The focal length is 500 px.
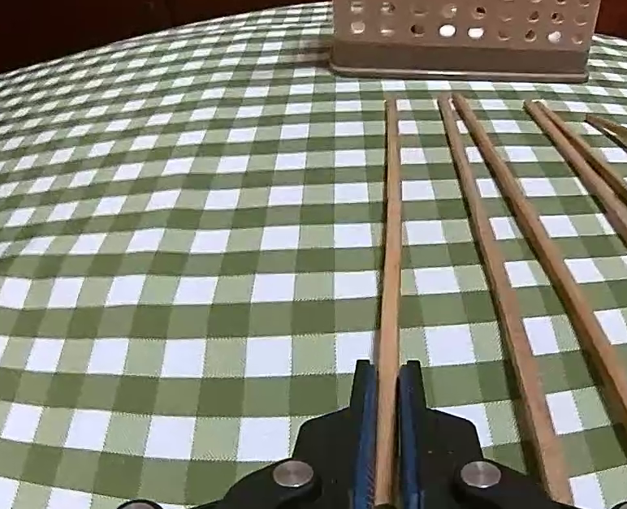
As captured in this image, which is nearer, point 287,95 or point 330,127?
point 330,127

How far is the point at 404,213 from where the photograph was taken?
20.3 centimetres

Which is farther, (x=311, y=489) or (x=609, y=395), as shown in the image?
(x=609, y=395)

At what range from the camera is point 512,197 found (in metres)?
0.200

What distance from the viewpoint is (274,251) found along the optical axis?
19.3cm

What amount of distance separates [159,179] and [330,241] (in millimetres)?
100

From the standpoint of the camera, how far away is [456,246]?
18.6 centimetres

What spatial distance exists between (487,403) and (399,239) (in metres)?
0.073

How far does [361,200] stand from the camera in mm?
213

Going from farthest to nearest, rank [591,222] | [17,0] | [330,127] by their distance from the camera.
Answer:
[17,0] > [330,127] > [591,222]

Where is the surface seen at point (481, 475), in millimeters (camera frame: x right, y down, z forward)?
(28, 38, 77)

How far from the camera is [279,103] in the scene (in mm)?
288

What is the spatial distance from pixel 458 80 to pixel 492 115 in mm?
51

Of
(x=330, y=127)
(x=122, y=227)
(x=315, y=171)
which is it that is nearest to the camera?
(x=122, y=227)

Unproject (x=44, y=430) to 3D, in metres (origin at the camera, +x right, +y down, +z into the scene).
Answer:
(-0.090, 0.056, 0.140)

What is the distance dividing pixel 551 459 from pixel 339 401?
0.063 meters

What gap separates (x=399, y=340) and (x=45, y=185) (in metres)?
0.211

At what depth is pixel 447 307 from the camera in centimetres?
16.3

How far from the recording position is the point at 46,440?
0.137m

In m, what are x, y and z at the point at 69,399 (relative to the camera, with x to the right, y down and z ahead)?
(-0.083, 0.047, 0.149)

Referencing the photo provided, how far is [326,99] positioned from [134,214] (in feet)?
0.444

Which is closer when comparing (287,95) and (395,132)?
(395,132)

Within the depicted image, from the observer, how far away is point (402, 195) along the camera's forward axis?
21.3 cm
